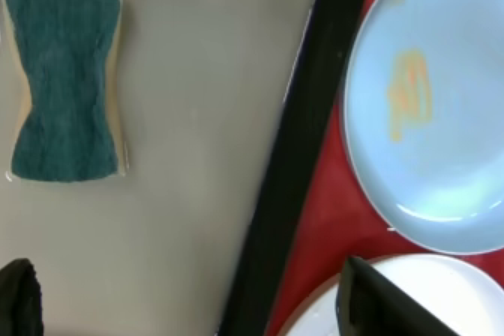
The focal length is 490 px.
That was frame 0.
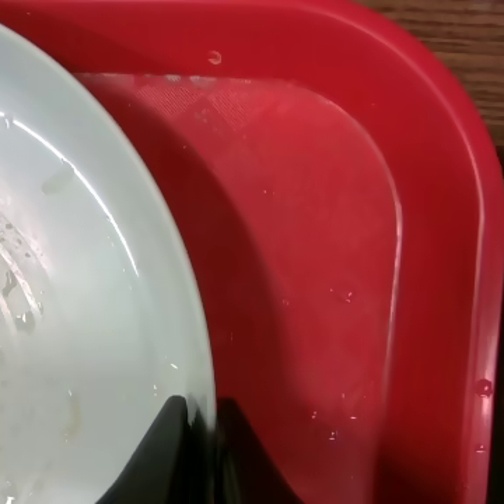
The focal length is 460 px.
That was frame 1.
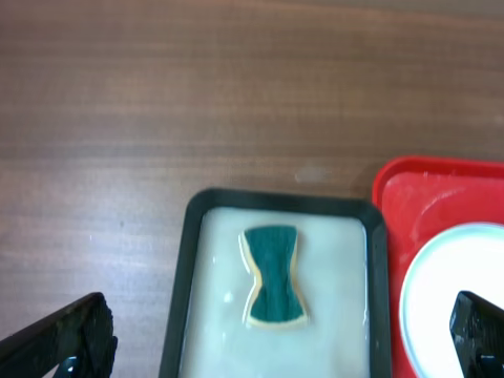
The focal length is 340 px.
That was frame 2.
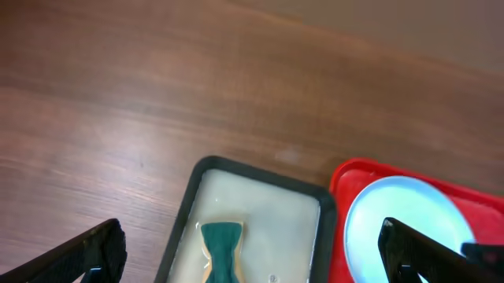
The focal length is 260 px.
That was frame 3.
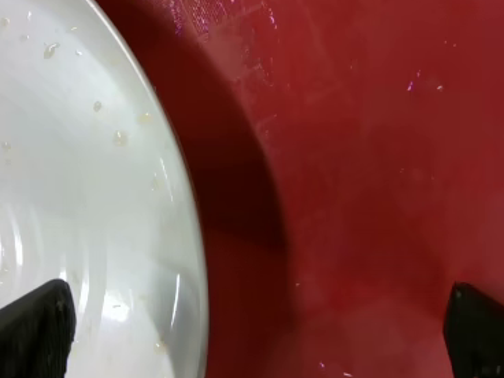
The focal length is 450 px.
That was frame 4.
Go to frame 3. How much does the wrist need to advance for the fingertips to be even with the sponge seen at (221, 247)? About 0.143 meters
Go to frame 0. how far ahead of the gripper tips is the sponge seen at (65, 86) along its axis About 0.130 meters
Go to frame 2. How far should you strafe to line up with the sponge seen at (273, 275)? Left by 0.007 meters
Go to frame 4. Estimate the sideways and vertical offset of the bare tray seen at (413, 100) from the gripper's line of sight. Right by 0.034 meters, then up by 0.038 meters
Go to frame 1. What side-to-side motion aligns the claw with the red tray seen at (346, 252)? Right by 0.033 meters
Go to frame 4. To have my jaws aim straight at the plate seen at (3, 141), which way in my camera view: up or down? Up
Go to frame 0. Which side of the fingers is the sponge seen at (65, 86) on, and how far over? Left by 0.055 meters
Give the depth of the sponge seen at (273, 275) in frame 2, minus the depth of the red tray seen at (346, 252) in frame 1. 0.205 meters
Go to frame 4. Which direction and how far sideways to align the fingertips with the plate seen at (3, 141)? Left by 0.067 meters
